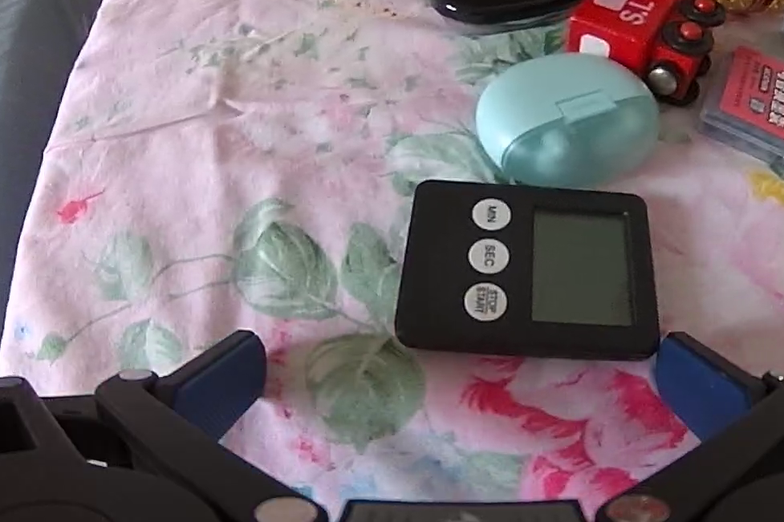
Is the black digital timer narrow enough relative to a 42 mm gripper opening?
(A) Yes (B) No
B

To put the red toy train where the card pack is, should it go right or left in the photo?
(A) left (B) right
B

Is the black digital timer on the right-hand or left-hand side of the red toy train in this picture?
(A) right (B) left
B

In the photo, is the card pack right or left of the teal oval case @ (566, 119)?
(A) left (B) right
B

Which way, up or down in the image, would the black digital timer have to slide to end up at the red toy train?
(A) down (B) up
B

